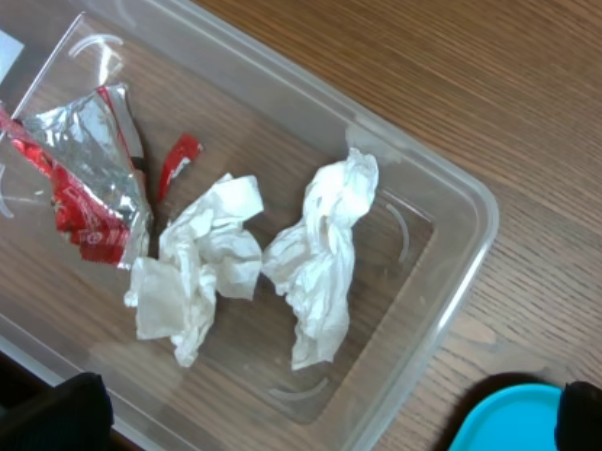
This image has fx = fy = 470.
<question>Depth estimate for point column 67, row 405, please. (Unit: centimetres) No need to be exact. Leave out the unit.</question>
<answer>8</answer>
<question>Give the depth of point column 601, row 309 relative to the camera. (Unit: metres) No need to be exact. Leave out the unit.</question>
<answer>0.29</answer>
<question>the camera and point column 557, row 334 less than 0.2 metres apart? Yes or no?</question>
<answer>no</answer>
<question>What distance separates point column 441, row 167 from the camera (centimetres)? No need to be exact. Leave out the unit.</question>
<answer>21</answer>
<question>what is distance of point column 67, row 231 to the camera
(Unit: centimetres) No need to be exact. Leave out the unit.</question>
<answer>29</answer>
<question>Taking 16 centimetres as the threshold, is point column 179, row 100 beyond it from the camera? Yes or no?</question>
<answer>yes</answer>
